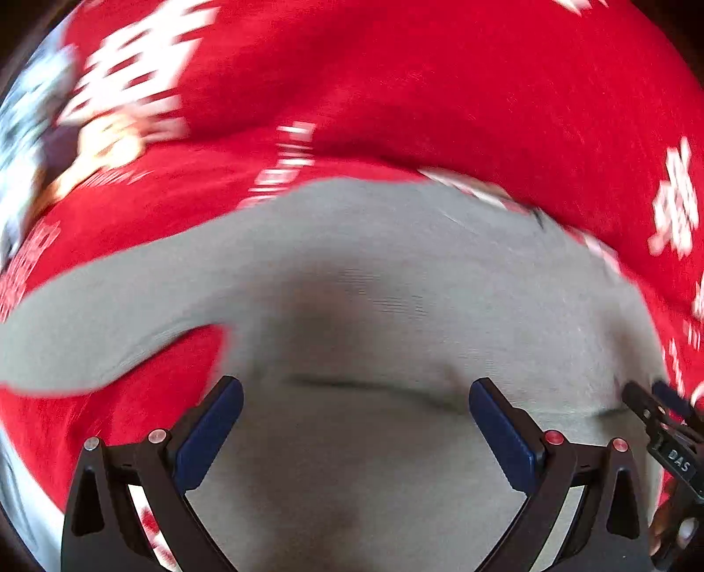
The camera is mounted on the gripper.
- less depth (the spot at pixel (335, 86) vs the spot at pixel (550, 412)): spot at pixel (550, 412)
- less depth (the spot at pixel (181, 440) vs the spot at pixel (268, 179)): spot at pixel (181, 440)
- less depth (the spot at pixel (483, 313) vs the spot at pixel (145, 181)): spot at pixel (483, 313)
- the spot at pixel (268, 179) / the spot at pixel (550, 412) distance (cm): 34.8
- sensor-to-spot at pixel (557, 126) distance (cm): 17.8
